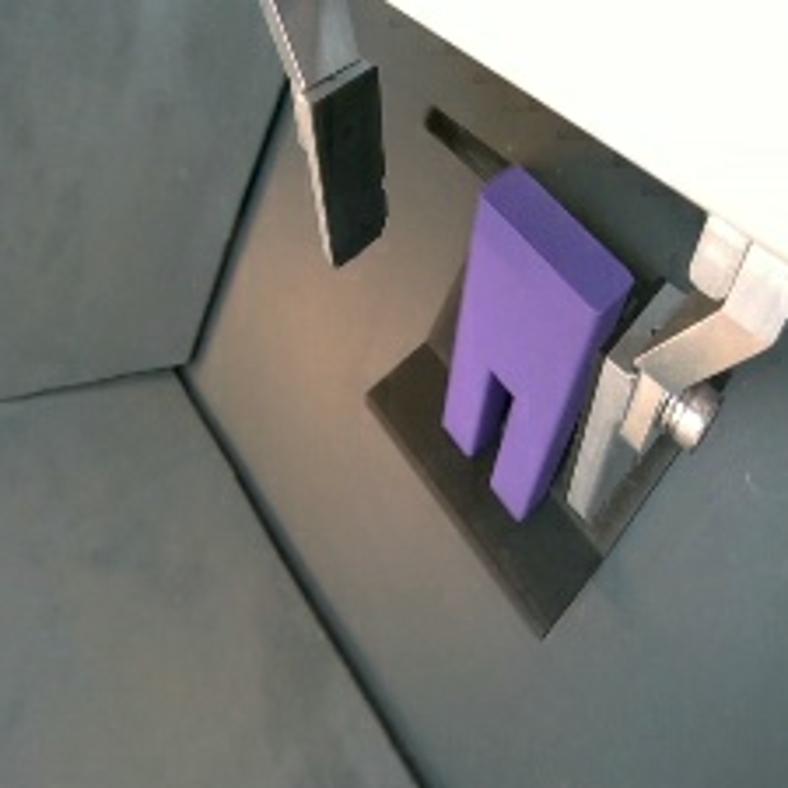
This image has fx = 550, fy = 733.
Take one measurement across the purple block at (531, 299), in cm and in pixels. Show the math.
Actual size ≈ 9.8 cm
Opposite edges: (470, 454), (566, 214)
Size in the image = √((566 - 470)² + (454 - 214)²) = 258 px
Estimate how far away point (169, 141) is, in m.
0.333
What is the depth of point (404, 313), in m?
0.297
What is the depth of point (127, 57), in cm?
31.3
